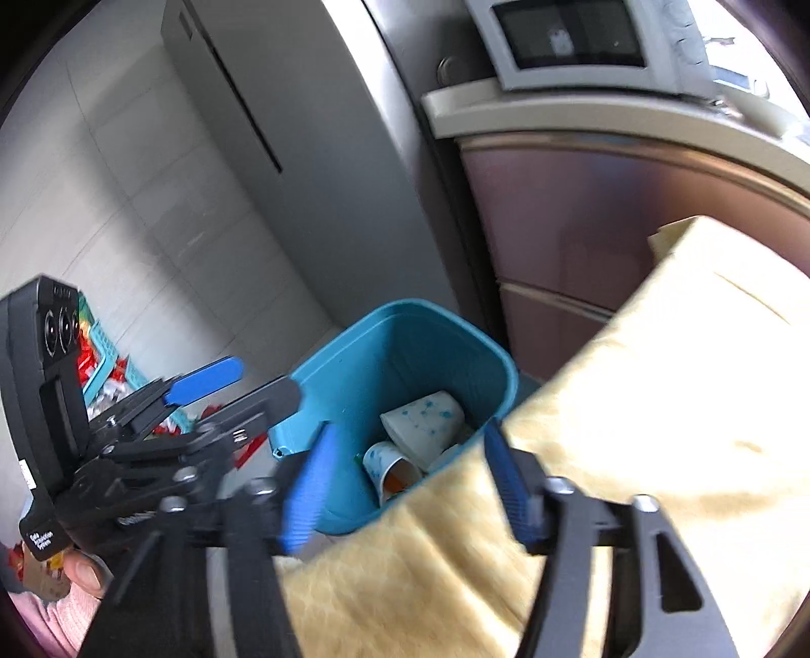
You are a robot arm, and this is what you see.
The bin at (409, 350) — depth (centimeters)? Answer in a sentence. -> Measured from the camera, the bin at (409, 350) is 35.4 cm away.
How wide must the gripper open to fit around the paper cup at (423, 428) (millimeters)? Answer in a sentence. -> The paper cup at (423, 428) has a width of 87 mm.
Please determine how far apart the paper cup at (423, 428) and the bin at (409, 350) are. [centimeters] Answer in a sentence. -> distance from the paper cup at (423, 428) to the bin at (409, 350) is roughly 9.0 cm
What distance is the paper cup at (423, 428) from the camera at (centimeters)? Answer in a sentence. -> From where the picture was taken, the paper cup at (423, 428) is about 34.0 cm away.
